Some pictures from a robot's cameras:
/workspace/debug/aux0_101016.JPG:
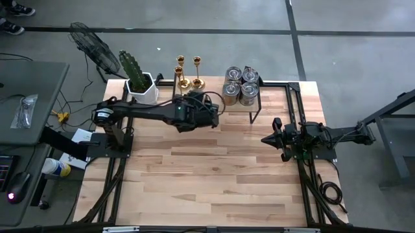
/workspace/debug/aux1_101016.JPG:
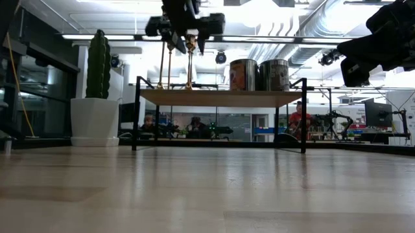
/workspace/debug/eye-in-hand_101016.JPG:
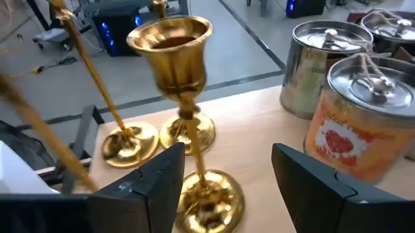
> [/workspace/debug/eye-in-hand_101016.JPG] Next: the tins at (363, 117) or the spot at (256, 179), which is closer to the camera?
The tins at (363, 117)
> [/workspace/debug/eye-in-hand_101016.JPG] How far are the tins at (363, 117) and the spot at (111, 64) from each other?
9.8 ft
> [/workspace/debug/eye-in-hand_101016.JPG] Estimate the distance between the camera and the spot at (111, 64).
8.9 ft
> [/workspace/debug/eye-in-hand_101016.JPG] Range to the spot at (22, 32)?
12.1 ft
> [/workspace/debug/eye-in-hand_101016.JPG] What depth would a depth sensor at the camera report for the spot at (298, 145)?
0.8 ft
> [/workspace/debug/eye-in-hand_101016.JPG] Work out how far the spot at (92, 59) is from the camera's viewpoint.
9.4 ft
